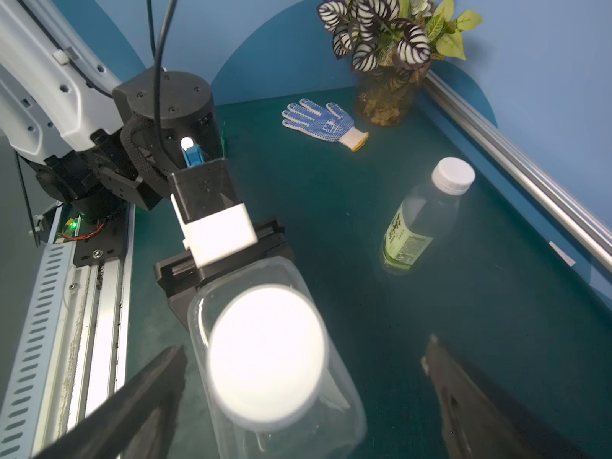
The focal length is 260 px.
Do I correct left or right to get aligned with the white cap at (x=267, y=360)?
left
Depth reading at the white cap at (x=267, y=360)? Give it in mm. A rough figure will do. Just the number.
78
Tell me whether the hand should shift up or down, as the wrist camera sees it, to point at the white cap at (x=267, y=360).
up
